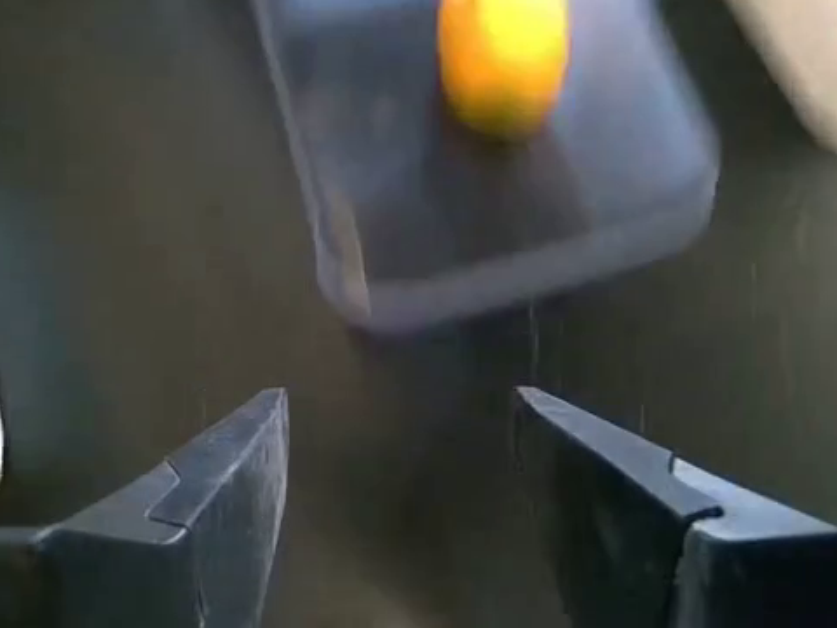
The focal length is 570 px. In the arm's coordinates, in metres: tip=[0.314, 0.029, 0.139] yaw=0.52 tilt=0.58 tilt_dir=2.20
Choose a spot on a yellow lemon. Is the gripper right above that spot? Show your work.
Yellow lemon: at (503, 35)
Spot straight below the gripper: (401, 429)
Error right in the picture ≈ 0.044 m
Error up in the picture ≈ 0.159 m
Picture right, in the arm's axes = (cos(yaw), sin(yaw)) = (cos(0.52), sin(0.52)) = (0.868, 0.497)
Picture up, in the arm's axes = (-sin(yaw), cos(yaw)) = (-0.497, 0.868)
Move = error right · picture right + error up · picture up = 0.044 · (0.868, 0.497) + 0.159 · (-0.497, 0.868) = (-0.041, 0.160) m
Target = tip + move = (0.314, 0.029) + (-0.041, 0.160) = (0.273, 0.189) m
Distance to move = √((-0.041)² + 0.160²) = 0.165 m
Lined up (within 0.02 m)? 0.165 ≥ 0.02, so no
